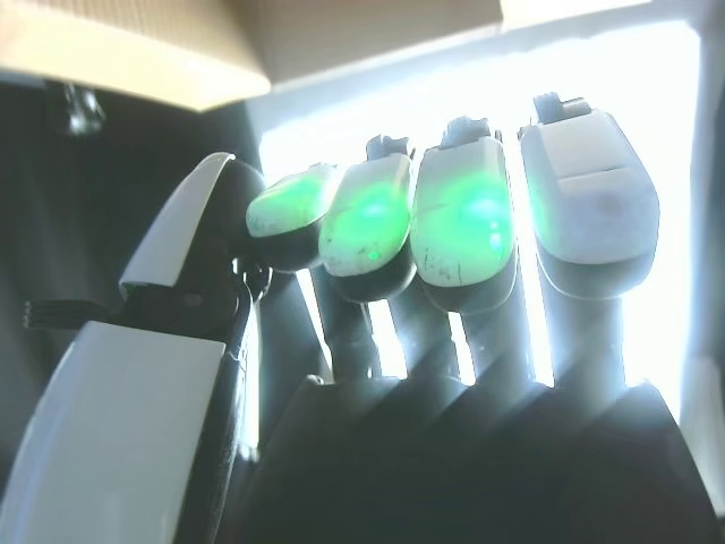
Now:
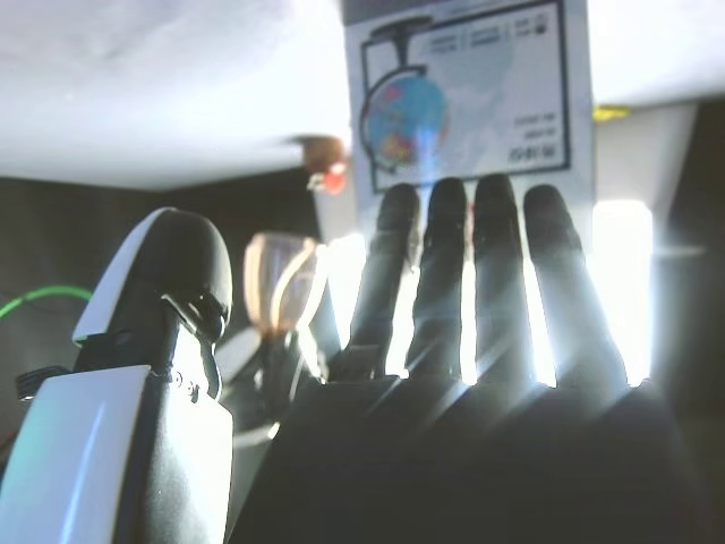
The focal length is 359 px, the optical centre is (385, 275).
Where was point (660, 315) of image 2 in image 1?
[702, 189]
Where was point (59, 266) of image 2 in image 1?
out of view
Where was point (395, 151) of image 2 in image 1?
out of view
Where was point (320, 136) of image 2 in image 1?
out of view
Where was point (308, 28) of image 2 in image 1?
out of view
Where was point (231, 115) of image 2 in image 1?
out of view
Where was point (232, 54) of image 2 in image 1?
out of view
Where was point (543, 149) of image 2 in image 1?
out of view
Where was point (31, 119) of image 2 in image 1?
out of view
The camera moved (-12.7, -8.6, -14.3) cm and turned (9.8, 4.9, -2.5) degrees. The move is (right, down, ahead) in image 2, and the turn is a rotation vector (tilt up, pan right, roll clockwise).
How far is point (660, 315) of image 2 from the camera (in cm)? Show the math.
In image 1: (702, 189)
Lens distortion: too large to triangulate
Estimated depth: about 61.9 cm
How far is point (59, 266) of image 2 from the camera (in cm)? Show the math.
In image 1: out of view, so can't triangulate
Estimated depth: about 62.3 cm
